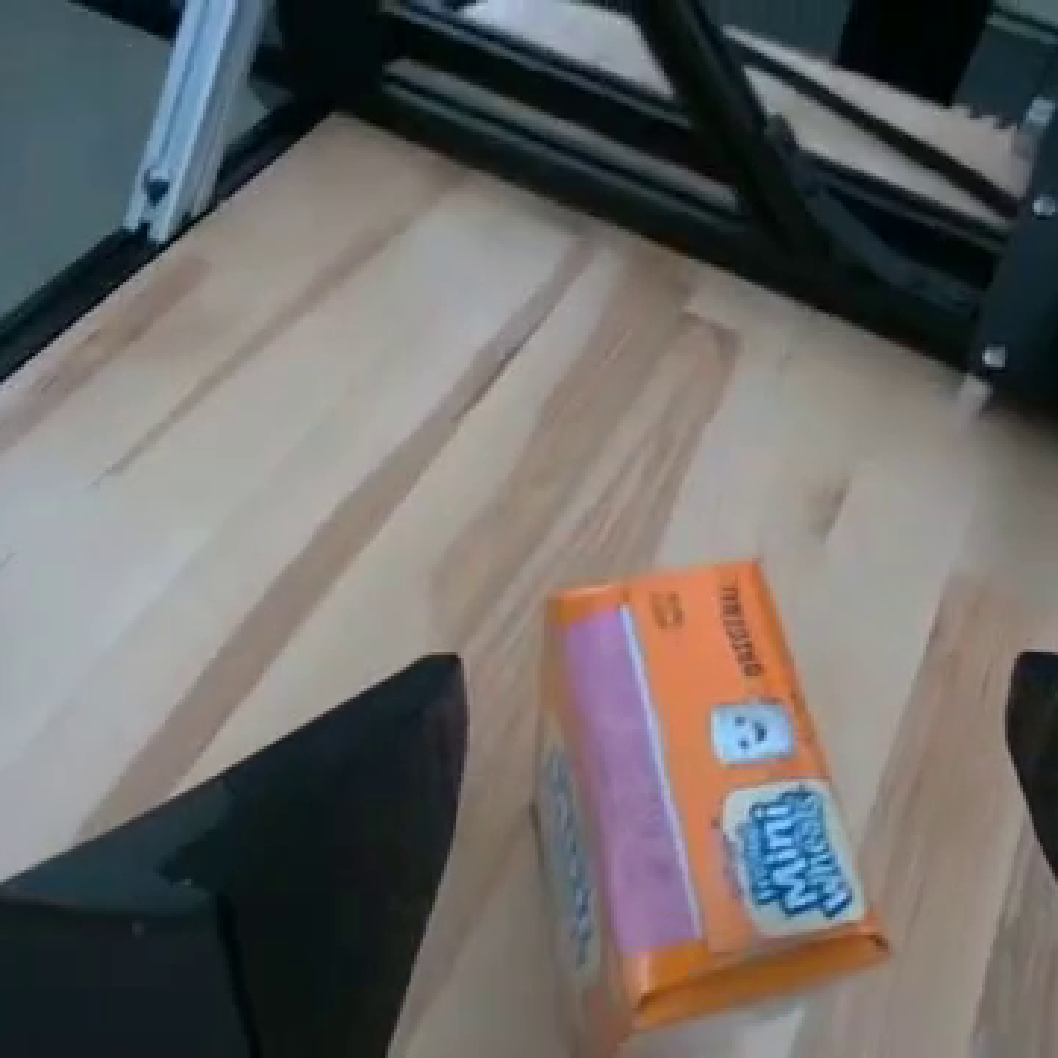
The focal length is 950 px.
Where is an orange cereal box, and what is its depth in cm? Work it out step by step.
Position in the image: (715, 915)
Endpoints: (599, 587), (738, 1005)
Size in pixels = sqrt((738 - 599)^2 + (1005 - 587)^2) = 441 px
Actual size: about 6.8 cm
Distance from the camera = focal length * actual size / size in pixels = 950 * 6.8 / 441 = 14.6 cm
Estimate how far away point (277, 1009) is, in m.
0.064
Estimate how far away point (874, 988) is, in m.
0.254
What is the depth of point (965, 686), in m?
0.308
